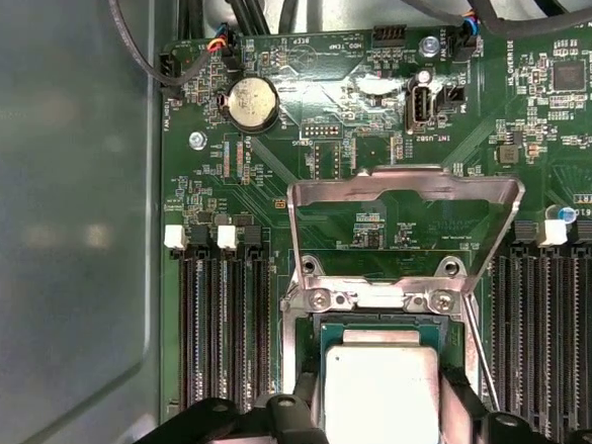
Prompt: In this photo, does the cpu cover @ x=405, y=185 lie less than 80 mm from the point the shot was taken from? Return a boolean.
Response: false

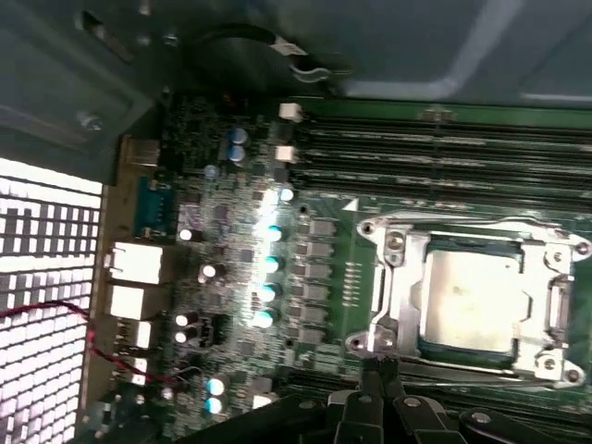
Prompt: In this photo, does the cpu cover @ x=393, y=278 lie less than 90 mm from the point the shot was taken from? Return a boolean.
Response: false

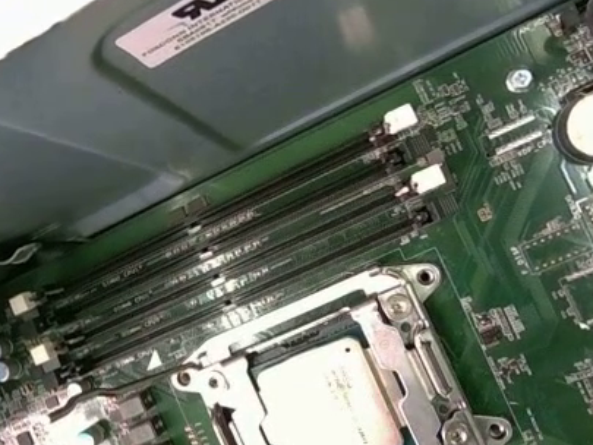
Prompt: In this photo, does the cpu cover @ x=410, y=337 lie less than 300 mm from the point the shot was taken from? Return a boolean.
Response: true

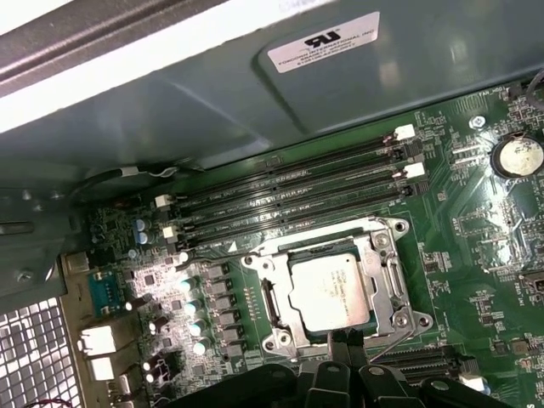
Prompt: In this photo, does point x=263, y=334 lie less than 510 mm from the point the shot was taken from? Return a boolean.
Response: true

